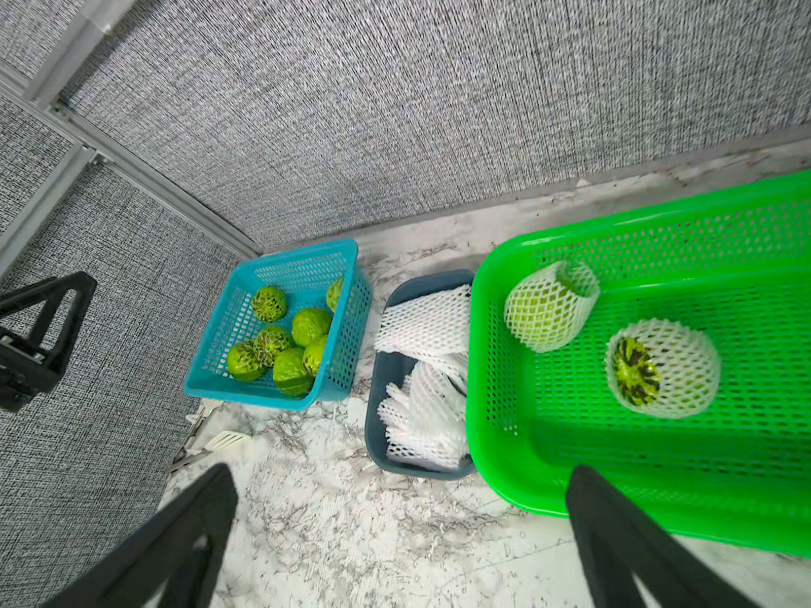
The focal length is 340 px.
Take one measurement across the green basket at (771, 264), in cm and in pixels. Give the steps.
Physical size ~ 26.0 cm
Opposite edges: (686, 199), (686, 535)
Apparent size = 535 - 199 = 336 px
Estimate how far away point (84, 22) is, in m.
0.460
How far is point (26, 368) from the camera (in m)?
0.234
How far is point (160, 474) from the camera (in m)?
0.734
